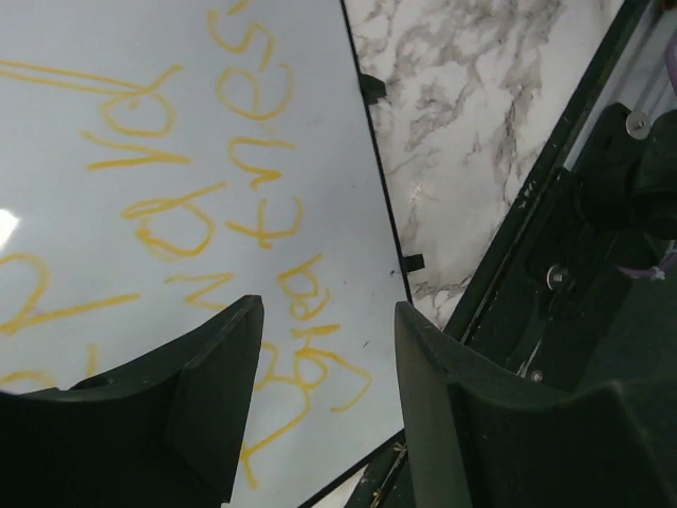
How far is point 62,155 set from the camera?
0.628 ft

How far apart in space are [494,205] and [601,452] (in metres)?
0.381

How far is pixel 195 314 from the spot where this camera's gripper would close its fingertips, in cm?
10.9

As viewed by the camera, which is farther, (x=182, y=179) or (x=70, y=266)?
(x=182, y=179)

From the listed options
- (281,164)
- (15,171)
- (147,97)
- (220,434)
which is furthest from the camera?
(281,164)

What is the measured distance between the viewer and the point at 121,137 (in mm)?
208

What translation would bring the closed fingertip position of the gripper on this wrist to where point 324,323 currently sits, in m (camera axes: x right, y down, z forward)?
(-0.005, 0.025, 0.136)

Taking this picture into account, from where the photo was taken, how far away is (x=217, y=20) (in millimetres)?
249

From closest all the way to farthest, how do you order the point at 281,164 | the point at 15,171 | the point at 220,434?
the point at 220,434 → the point at 15,171 → the point at 281,164

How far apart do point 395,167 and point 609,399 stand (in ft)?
1.149

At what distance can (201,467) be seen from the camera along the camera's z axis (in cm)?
9.1

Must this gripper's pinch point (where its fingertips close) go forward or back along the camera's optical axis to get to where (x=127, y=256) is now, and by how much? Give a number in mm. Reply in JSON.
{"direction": "forward", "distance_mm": 59}

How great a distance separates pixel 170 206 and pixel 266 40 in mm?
135

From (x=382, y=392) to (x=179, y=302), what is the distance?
0.166 metres

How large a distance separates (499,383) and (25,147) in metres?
0.213

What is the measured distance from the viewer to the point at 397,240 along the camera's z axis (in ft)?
1.121

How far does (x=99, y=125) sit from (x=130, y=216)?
46mm

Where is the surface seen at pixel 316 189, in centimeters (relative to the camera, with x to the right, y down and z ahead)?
(-1.7, -4.8, 29.0)

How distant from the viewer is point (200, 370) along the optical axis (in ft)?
0.290

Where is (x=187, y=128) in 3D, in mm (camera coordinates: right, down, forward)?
(-86, -73, 232)

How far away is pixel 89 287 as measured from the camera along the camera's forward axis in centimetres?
19.8

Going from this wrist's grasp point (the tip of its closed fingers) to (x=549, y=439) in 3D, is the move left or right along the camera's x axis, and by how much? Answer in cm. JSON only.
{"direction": "right", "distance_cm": 3.0}

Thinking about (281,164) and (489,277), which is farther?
(489,277)

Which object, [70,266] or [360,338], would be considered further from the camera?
[360,338]

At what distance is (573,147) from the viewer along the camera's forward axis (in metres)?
0.413

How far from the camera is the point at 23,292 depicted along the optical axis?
18.5 cm

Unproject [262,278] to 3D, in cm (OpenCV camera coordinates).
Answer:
(-4.9, 1.2, 25.6)
